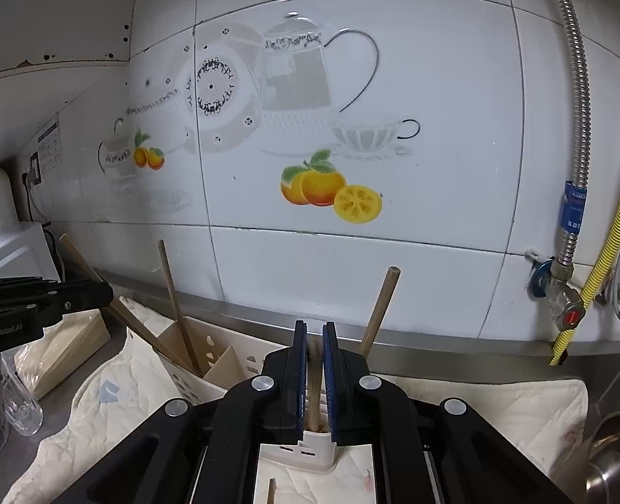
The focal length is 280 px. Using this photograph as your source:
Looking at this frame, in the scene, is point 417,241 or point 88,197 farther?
point 88,197

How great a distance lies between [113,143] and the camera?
1.035ft

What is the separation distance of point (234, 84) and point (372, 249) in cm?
22.0

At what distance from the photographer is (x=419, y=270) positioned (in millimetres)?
262

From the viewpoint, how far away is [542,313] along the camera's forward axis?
230 millimetres

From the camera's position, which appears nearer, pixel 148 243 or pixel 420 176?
pixel 420 176

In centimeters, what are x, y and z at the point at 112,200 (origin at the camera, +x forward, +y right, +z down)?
(36.2, -32.2, -8.7)

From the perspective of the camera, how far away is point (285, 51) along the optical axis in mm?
210

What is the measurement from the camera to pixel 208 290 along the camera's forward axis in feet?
1.205

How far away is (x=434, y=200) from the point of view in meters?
0.230

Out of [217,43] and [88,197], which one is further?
[88,197]

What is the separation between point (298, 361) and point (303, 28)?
0.267 m

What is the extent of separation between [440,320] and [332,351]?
22.9 cm

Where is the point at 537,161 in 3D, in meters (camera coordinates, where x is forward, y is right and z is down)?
(0.178, 0.207, -0.085)

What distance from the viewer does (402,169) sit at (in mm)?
228

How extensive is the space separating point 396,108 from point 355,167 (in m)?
0.067

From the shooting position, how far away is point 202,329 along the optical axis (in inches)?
10.87

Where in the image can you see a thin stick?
(313, 387)
